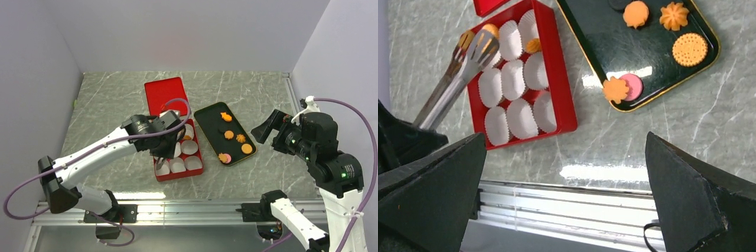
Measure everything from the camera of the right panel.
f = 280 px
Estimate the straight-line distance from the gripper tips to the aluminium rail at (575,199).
roughly 0.393 meters
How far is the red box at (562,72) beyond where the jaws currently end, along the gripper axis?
roughly 0.292 meters
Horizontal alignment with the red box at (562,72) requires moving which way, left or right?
left
